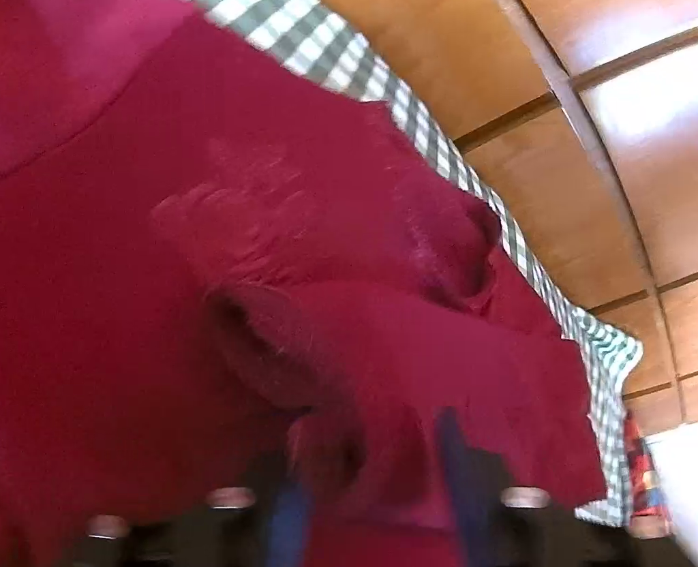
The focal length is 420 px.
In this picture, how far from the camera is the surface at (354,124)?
22.1 cm
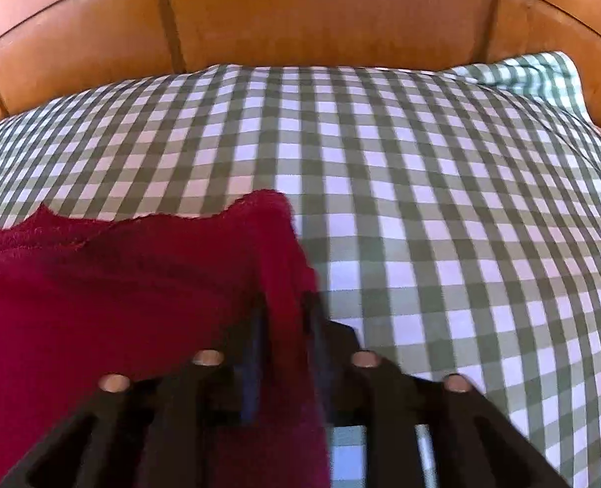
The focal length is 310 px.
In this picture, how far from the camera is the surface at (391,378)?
7.1 cm
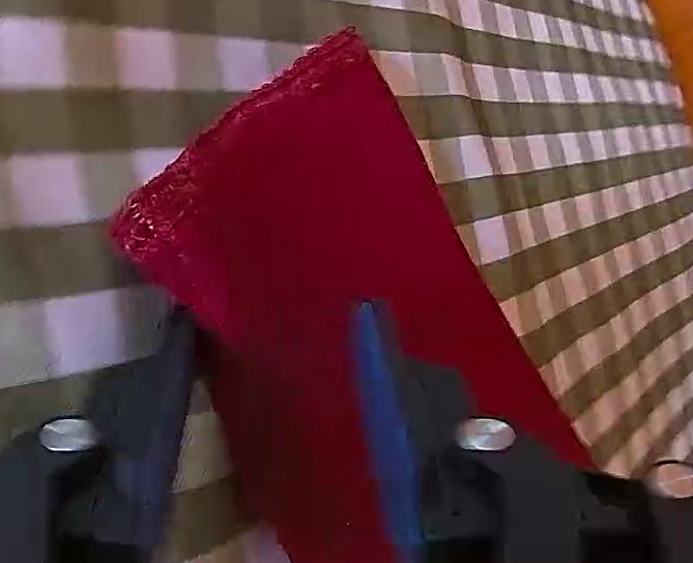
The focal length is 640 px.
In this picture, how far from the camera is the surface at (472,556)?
7.7 cm
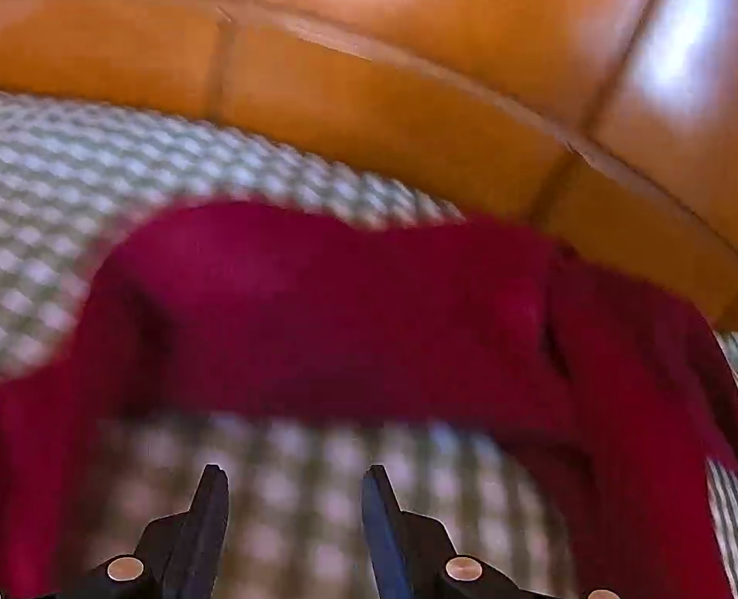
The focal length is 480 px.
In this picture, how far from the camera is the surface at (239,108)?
48.8 cm
